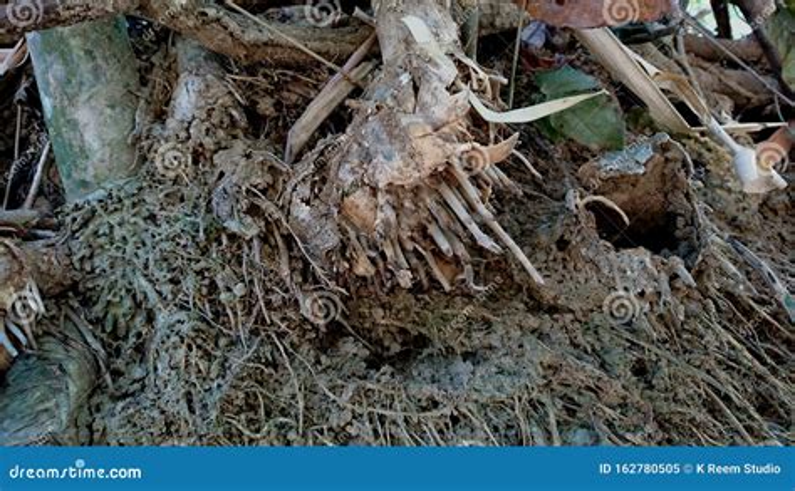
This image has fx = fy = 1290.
What's the minimum gripper opening that fits around the green leaf at (584, 114) (mm)? A rough figure will do. 50 millimetres.
What's the minimum gripper opening that fits around the twig at (37, 178) (mm)? A rough figure will do. 6 millimetres.
What's the 3D distance the twig at (37, 178) to the shadowed hole in soil at (636, 230) (mm)? A rough figure will do. 492 millimetres.
